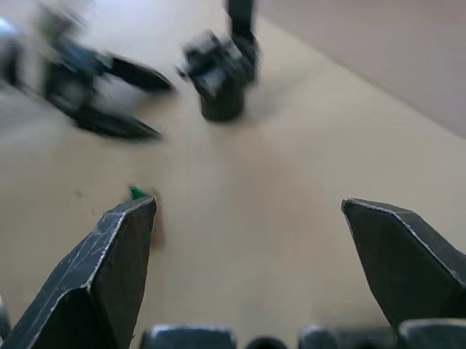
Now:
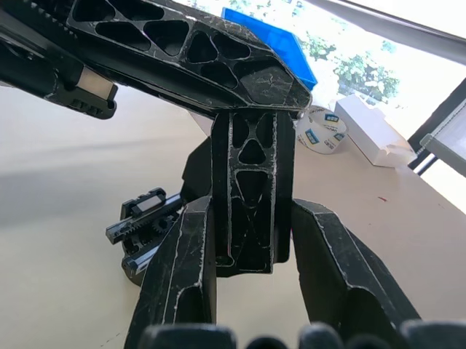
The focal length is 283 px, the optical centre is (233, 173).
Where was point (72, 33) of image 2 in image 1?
moved
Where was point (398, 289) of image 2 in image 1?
on the gripper
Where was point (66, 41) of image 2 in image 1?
moved
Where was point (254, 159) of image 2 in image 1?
moved
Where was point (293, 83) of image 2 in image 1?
moved
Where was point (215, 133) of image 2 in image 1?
moved
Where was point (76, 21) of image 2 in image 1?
moved
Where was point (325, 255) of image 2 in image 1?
on the gripper
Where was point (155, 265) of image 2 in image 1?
on the gripper
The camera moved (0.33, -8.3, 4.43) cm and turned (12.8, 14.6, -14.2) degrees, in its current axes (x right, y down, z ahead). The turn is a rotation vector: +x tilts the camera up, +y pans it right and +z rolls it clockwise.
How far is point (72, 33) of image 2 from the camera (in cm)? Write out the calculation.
Match in image 1: it moved, so can't triangulate
Depth ~ 8.2 cm
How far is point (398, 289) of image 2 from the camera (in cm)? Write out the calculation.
Match in image 1: it moves with the camera, so can't triangulate
Depth ~ 5.9 cm
